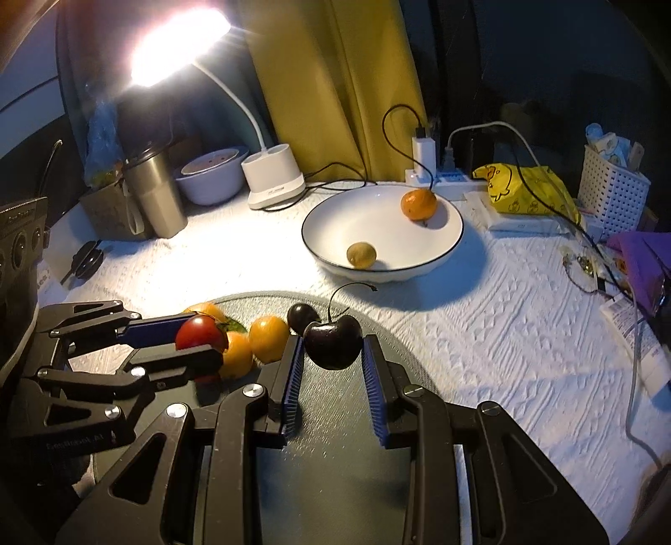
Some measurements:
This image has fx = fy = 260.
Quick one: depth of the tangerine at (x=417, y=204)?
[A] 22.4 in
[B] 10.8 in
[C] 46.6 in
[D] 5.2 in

[B] 10.8 in

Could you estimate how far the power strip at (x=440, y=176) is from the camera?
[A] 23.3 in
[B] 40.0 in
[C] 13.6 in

[C] 13.6 in

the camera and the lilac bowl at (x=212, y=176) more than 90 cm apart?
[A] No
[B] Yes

[A] No

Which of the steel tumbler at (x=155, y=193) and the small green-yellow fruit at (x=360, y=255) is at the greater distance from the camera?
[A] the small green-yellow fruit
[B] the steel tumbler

[B] the steel tumbler

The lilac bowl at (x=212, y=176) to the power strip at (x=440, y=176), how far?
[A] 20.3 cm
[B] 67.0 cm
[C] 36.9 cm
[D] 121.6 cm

[C] 36.9 cm

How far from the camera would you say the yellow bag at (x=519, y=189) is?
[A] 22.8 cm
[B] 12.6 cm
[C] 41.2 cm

[A] 22.8 cm

